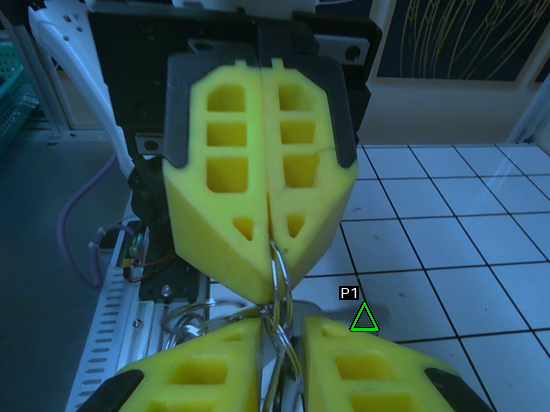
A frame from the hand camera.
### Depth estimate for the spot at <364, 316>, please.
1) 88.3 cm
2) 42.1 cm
2

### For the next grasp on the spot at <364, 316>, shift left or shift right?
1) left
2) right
2

